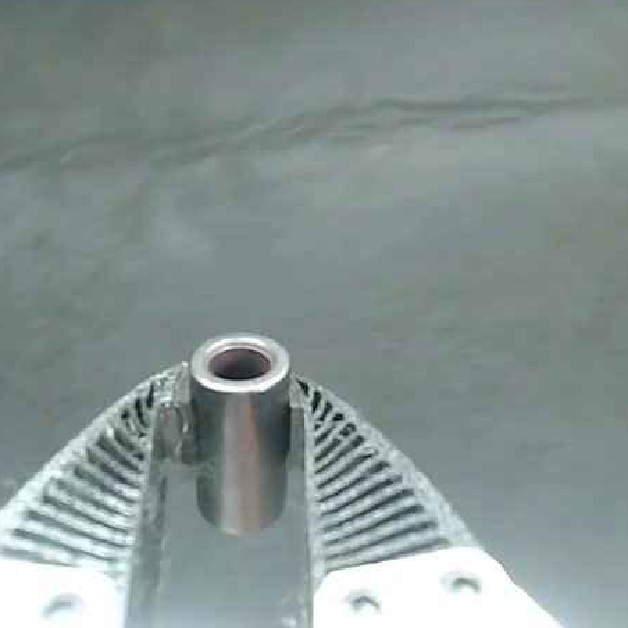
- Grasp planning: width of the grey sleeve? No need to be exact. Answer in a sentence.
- That'd be about 2 cm.
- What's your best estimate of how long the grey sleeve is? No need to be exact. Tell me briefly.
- Maybe 4 cm.
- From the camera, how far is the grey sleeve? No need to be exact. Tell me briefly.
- Around 12 cm.
